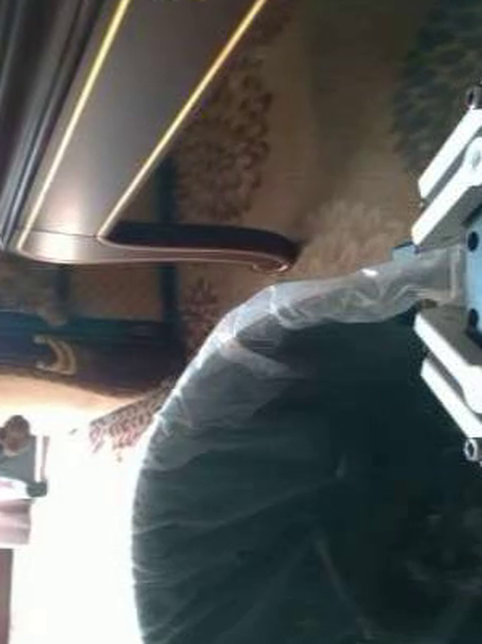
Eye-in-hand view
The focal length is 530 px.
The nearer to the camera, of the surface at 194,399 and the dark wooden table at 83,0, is the surface at 194,399.
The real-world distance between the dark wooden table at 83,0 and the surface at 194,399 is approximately 459 millimeters.
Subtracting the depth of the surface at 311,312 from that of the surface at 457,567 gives 72 millimeters.
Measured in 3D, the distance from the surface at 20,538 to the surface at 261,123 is 2640 millimeters.
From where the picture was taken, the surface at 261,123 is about 1210 millimeters away.
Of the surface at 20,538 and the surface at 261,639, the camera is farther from the surface at 20,538.
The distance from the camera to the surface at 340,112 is 967 millimeters.
